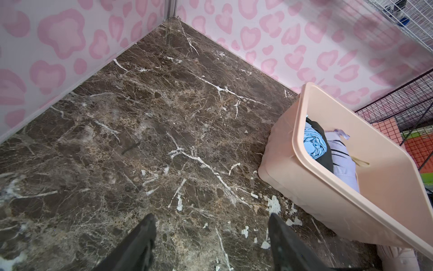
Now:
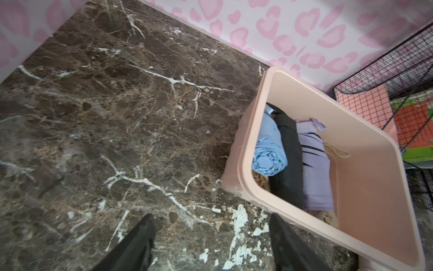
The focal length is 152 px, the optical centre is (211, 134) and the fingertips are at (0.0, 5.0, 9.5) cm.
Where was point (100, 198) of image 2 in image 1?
[164, 164]
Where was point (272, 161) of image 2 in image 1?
[315, 146]
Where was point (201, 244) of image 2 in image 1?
[243, 221]
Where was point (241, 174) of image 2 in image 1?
[297, 146]
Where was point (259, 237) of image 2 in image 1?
[291, 227]
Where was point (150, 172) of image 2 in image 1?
[202, 153]
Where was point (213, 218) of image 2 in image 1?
[252, 201]
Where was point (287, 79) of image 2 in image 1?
[320, 93]
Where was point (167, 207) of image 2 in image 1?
[215, 184]
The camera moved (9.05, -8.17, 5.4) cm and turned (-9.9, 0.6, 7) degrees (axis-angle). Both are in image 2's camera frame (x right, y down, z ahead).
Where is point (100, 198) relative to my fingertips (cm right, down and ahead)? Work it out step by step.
In image 1: (164, 164)
Lens distortion: small
Without the rotation = (164, 164) rotated by (9.9, -0.6, -7) degrees = (166, 143)
Parallax in x = 166 - 100 = 66 px
Pixels from centre = 166 - 211 = -45 px
Depth = (focal length × move right - pixels from centre × move ahead) / parallax = (152 × 9.05 - (-45) × 5.4) / 66 = (1375.6 - (-243)) / 66 = 1618.6 / 66 = 24.5 cm
Right of the camera ≈ -18.0 cm
Down from the camera ≈ 9.6 cm
From the fingertips = (right, down, depth) - fingertips = (-18.0, 9.6, 24.5) - (0.0, 5.0, 9.5) = (-18.0, 4.6, 15.0) cm
If I closed now, would that point be between the fingertips? no
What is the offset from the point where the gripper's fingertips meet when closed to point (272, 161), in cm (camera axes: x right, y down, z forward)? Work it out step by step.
In image 1: (315, 146)
Lens distortion: small
Without the rotation = (315, 146) rotated by (9.9, -0.6, -7) degrees = (313, 107)
Parallax in y = 107 - 161 = -54 px
Pixels from centre = 107 - 134 = -27 px
Depth = (focal length × move down - pixels from centre × move ahead) / parallax = (152 × (-8.17) - (-27) × 5.4) / (-54) = (-1241.84 - (-145.8)) / (-54) = -1096.04 / (-54) = 20.3 cm
Right of the camera ≈ 8.2 cm
Down from the camera ≈ 3.3 cm
From the fingertips = (right, down, depth) - fingertips = (8.2, 3.3, 20.3) - (0.0, 5.0, 9.5) = (8.2, -1.7, 10.8) cm
If I closed now, would that point be between the fingertips? no
